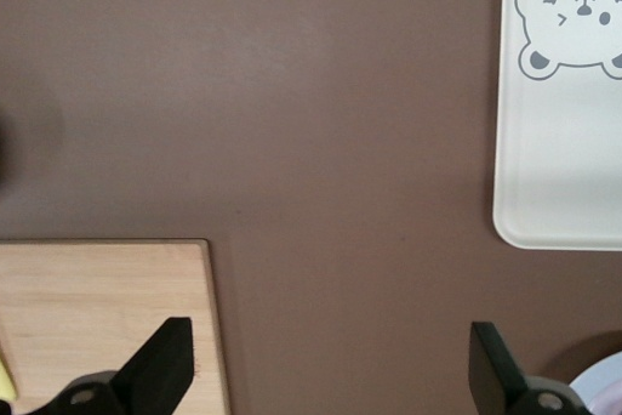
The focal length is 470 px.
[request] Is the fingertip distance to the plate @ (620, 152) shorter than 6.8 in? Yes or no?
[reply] No
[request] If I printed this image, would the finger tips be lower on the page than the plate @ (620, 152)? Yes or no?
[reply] Yes
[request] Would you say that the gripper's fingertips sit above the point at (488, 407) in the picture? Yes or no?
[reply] Yes
